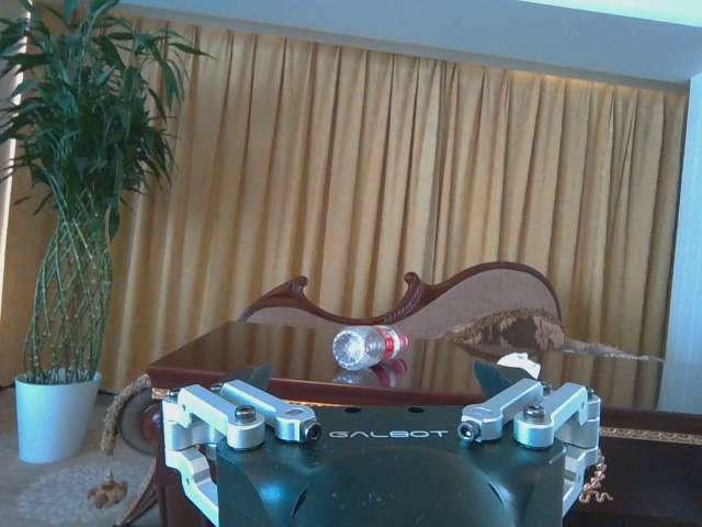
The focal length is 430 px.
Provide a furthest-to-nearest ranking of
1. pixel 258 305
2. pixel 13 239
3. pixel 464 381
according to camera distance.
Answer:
1. pixel 13 239
2. pixel 258 305
3. pixel 464 381

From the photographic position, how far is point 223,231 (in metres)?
2.699

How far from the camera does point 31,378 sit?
73.53 inches

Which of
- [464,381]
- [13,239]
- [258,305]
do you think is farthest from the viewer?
[13,239]

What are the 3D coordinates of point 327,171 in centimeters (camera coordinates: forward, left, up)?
(275.6, 16.7, 62.0)

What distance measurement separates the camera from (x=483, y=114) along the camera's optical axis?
2.850 meters

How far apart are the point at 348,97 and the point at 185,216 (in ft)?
4.171

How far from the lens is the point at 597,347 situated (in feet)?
6.153

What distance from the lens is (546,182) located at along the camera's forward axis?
2871 mm

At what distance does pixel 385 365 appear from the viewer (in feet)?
2.273

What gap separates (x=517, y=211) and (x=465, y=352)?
2.253 meters

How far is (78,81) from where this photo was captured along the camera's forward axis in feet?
6.091

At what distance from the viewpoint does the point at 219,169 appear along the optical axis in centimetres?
268.9

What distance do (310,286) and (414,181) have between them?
932mm

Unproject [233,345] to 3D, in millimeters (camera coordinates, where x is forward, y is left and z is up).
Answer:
(730, 204, -129)

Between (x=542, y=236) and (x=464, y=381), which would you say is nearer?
(x=464, y=381)

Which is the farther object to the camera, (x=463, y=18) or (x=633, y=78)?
(x=633, y=78)

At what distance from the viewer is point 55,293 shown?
2010 mm

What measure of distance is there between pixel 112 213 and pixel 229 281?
2.631ft

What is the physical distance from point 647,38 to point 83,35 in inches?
106.82

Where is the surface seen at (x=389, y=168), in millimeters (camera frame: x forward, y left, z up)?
(2752, -231, 640)

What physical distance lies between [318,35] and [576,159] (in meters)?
1.871

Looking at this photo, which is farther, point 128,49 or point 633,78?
point 633,78
